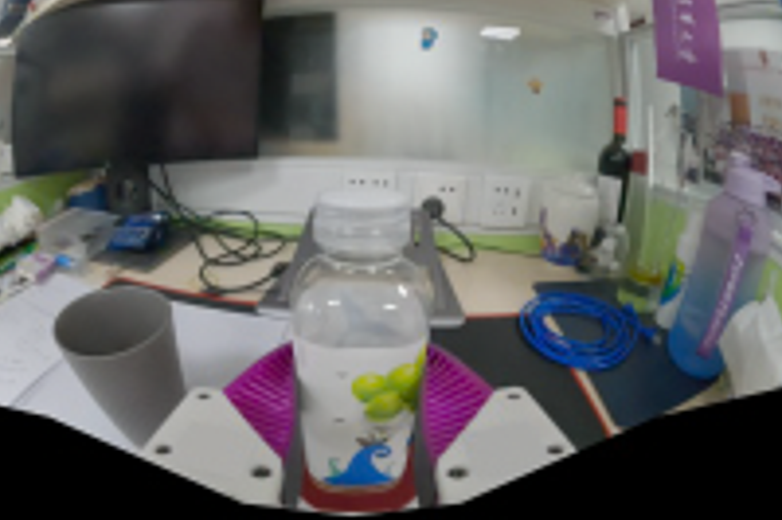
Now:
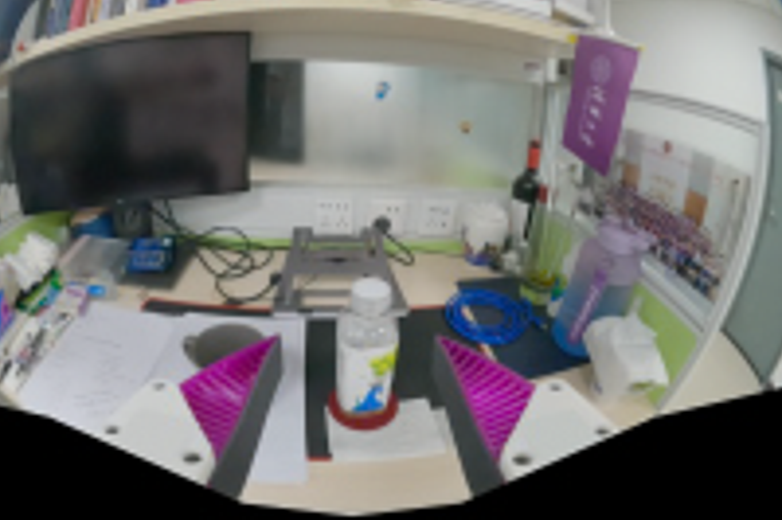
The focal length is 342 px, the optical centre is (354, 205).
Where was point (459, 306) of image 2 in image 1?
[539, 316]
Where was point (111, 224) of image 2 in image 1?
[104, 197]
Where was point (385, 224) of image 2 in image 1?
[436, 207]
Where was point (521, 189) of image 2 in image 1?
[610, 163]
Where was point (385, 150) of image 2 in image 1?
[436, 111]
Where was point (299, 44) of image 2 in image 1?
out of view
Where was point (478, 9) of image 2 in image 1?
out of view
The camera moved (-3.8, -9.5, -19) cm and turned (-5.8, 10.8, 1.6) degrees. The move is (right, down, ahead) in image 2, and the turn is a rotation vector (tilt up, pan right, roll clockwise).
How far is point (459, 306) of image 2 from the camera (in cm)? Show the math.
Match in image 1: (539, 316)
Lens distortion: too large to triangulate
Depth ≈ 56.6 cm
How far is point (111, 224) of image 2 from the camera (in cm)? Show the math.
Match in image 1: (104, 197)
Lens distortion: too large to triangulate
Depth ≈ 64.3 cm
